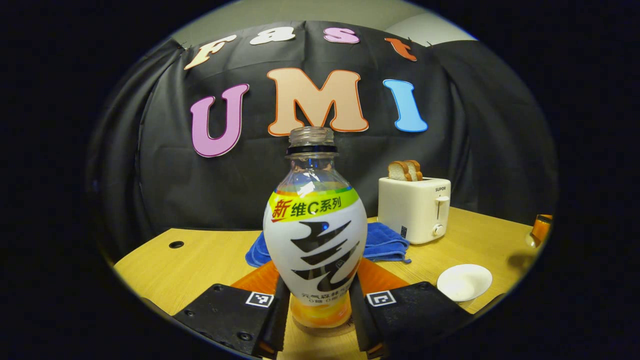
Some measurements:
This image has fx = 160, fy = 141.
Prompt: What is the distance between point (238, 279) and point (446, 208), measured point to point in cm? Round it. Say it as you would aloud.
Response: Fifty-three centimetres

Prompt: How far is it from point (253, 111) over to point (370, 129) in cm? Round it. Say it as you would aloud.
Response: Fifty centimetres

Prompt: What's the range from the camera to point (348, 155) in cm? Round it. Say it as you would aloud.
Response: Sixty-four centimetres

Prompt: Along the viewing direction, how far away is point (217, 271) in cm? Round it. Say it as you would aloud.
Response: Twenty-five centimetres

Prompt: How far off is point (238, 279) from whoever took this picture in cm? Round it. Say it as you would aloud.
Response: Twenty-three centimetres

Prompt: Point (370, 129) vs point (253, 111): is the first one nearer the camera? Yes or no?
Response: No

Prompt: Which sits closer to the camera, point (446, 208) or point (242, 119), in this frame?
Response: Point (446, 208)

